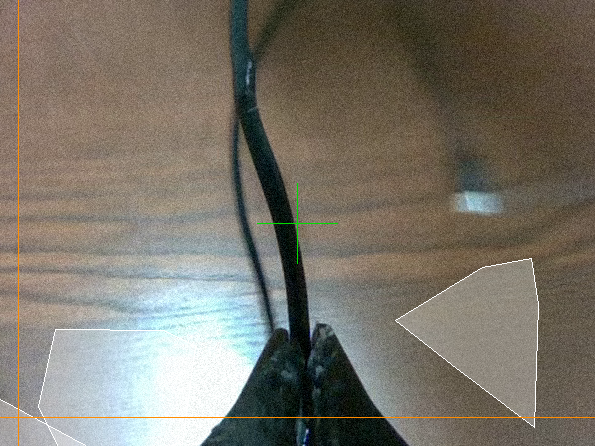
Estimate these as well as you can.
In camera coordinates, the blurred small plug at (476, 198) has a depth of 24 cm.
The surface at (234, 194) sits 22 cm from the camera.
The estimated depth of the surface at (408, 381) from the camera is 25 cm.
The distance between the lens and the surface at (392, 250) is 24 cm.
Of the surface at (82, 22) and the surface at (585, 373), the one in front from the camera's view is the surface at (82, 22).
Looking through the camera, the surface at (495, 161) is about 23 cm away.
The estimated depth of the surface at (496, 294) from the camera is 24 cm.
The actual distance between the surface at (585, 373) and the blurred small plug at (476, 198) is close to 14 cm.
